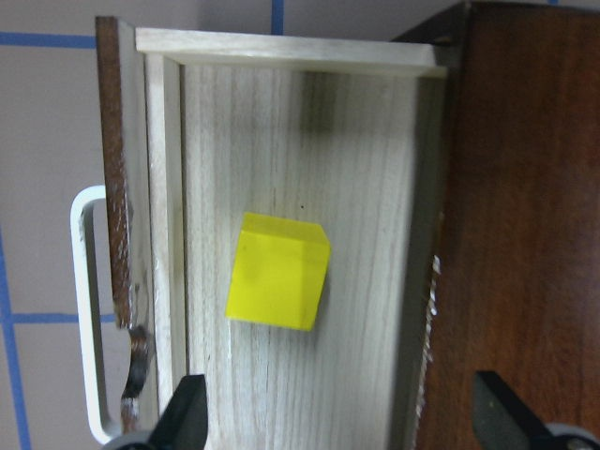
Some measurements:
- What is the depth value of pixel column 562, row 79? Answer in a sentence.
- The estimated depth of pixel column 562, row 79 from the camera is 18.1 cm.
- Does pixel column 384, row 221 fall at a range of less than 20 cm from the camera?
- No
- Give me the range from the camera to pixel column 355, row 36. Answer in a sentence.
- The z-distance from the camera to pixel column 355, row 36 is 37.0 cm.
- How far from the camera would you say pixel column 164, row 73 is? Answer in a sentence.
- Pixel column 164, row 73 lies at roughly 21.2 cm from the camera.
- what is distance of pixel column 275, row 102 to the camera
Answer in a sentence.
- From the lens, pixel column 275, row 102 is about 25.5 cm away.
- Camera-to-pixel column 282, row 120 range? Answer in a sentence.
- The distance between the lens and pixel column 282, row 120 is 25.8 cm.
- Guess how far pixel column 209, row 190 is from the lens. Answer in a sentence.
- Along the camera's viewing axis, pixel column 209, row 190 is 26.4 cm out.
